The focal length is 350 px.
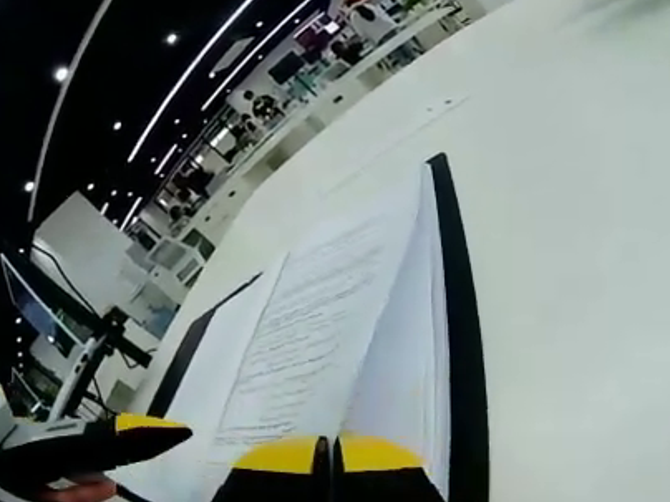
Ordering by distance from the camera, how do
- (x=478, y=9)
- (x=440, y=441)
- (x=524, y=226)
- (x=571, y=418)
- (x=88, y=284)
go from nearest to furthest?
(x=571, y=418) → (x=440, y=441) → (x=524, y=226) → (x=478, y=9) → (x=88, y=284)

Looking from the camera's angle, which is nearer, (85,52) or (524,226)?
(524,226)

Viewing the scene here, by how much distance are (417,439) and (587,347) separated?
0.255ft

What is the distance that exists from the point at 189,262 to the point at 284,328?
126.78 inches

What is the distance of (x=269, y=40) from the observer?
546.0cm

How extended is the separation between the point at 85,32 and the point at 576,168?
334.2 centimetres

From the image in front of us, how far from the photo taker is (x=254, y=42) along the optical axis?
17.710ft

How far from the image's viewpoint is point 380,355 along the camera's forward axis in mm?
179

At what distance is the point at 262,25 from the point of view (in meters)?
5.401

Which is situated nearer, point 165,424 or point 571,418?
point 571,418

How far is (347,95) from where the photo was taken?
218.8 cm

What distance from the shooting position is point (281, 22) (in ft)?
17.852

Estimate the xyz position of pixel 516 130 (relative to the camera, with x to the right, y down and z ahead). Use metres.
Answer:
(0.149, -0.102, 0.249)

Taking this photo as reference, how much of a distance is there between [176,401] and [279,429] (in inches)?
9.70

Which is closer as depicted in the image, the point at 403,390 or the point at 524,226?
the point at 403,390

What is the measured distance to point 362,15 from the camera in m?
3.687

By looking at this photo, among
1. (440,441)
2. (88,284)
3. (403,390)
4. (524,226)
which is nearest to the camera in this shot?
(440,441)

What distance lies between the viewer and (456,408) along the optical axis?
129 mm

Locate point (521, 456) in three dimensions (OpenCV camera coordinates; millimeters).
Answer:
(67, 70, 95)

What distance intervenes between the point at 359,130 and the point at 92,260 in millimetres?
4494

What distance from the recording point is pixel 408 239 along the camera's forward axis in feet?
0.793

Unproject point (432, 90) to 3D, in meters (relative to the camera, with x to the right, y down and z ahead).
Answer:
(0.158, -0.263, 0.513)

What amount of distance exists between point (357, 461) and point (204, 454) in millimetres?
202
